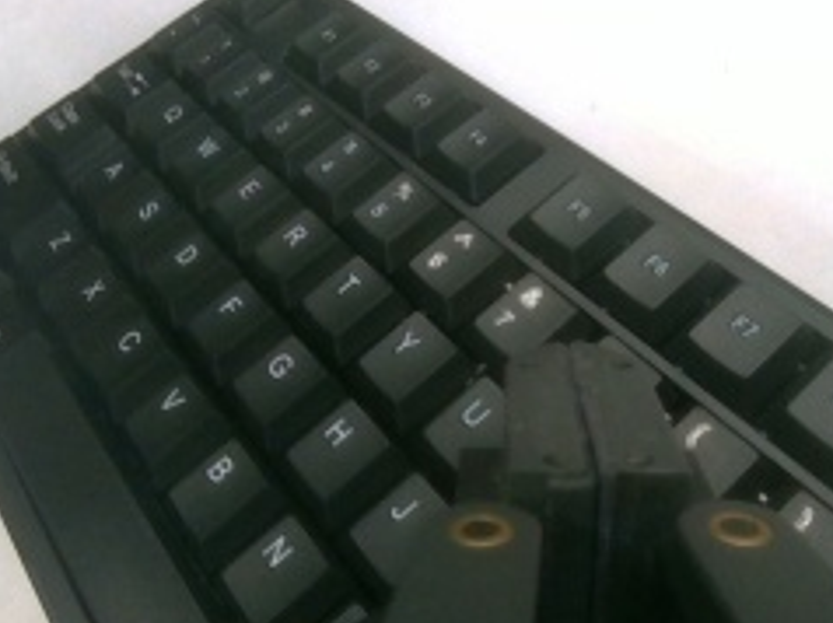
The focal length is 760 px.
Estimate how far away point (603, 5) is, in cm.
20.4
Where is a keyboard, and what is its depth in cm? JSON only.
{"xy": [229, 278], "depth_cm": 15.0}
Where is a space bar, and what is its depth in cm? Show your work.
Location: (138, 600)
Endpoints: (48, 530), (124, 487)
Size in pixels = √((124 - 48)² + (530 - 487)²) = 87 px
Physical size ≈ 1.5 cm
Depth = focal length × physical size / size in pixels = 760 × 1.5 / 87 = 13.1 cm
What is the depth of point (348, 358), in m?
0.135
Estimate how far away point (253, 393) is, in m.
0.133
